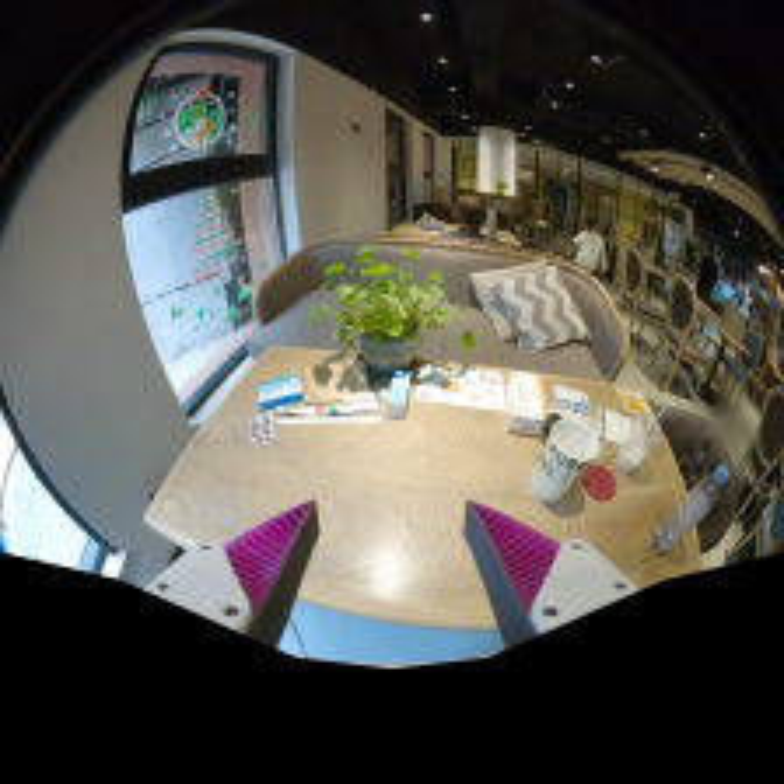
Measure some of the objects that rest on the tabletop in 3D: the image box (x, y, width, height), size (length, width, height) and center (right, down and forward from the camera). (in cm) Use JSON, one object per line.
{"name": "white paper cup", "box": [532, 420, 70, 84], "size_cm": [10.2, 8.8, 13.0], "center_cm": [29.3, 12.6, 45.8]}
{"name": "blue and white box", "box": [385, 371, 25, 49], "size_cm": [10.7, 4.3, 4.1], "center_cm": [1.5, 0.5, 67.3]}

